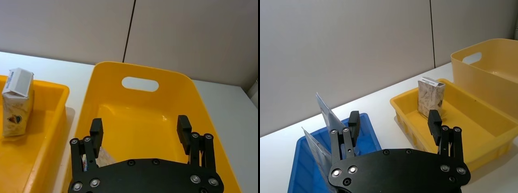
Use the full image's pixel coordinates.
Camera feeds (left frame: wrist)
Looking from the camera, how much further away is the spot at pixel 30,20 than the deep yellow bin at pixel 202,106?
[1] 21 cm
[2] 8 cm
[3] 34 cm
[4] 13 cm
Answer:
4
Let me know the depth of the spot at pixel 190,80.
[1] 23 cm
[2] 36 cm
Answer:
2
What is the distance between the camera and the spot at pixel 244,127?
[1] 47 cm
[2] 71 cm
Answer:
1
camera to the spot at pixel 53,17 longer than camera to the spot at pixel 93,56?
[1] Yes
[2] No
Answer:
2
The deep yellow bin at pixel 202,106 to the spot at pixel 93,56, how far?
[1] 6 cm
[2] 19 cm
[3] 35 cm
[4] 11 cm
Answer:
3
